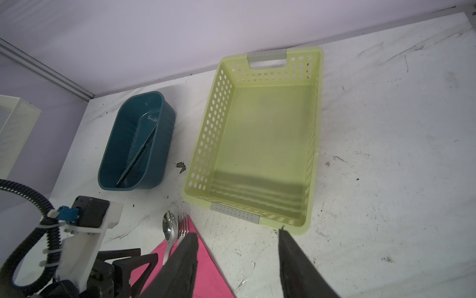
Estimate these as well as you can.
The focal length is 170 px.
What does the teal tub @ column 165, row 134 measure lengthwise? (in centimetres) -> In the real world, the longest dimension of the teal tub @ column 165, row 134 is about 26.0 cm.
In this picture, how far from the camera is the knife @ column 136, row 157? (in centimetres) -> From where the picture was taken, the knife @ column 136, row 157 is about 46.1 cm away.
